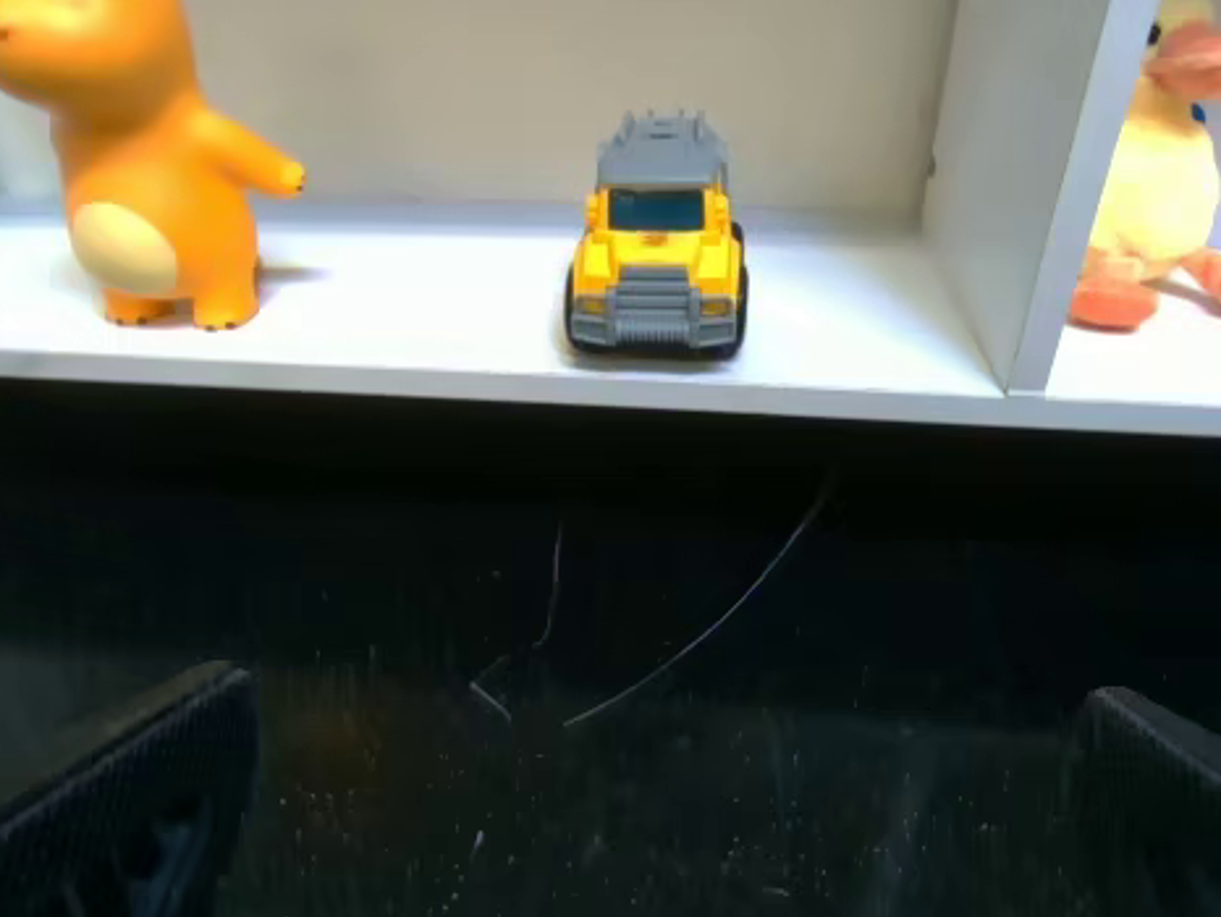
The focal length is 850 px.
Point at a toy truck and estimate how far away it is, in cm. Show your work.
Location: (656, 279)
Endpoints: (587, 229), (741, 239)
Apparent size = √((741 − 587)² + (239 − 229)²) = 154 px
Real size ≈ 5.2 cm
Depth = focal length × real size ÷ apparent size = 850 × 5.2 ÷ 154 = 28.7 cm
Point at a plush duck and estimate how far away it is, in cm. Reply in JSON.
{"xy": [1164, 189], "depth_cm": 31.7}
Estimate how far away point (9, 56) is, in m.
0.267
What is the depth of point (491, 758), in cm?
27.2
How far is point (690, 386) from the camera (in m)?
0.295
